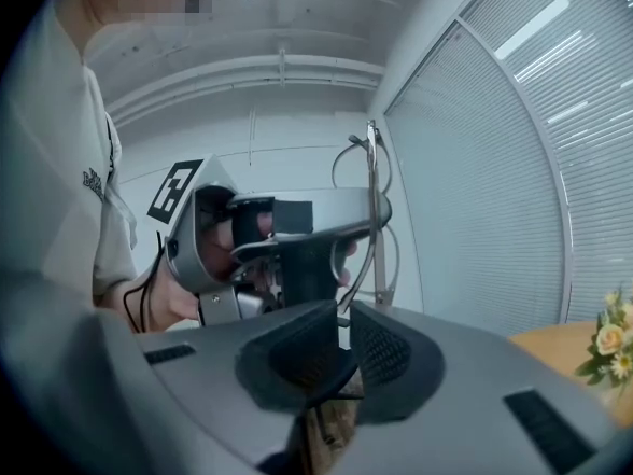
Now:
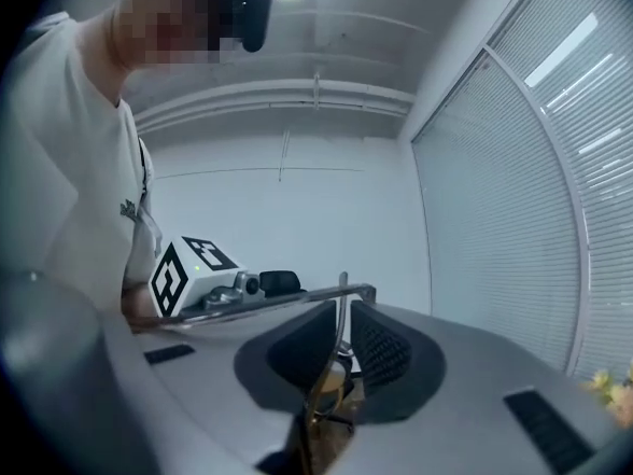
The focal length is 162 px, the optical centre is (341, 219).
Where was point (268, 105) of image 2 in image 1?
[231, 85]
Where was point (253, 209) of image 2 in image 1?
hidden
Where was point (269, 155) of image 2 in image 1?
[236, 139]
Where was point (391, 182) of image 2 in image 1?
[365, 156]
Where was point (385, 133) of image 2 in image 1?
[356, 106]
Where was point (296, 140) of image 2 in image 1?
[263, 120]
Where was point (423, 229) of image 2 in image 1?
[402, 199]
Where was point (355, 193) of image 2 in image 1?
[331, 169]
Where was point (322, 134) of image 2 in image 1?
[290, 112]
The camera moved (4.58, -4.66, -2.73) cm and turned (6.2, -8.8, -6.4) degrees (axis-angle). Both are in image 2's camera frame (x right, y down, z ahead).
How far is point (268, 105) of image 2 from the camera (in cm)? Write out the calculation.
Match in image 1: (231, 85)
Lens distortion: too large to triangulate
Depth by eye ≈ 138.7 cm
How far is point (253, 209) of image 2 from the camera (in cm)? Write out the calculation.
Match in image 1: hidden, so can't triangulate
Depth by eye ≈ 147.5 cm
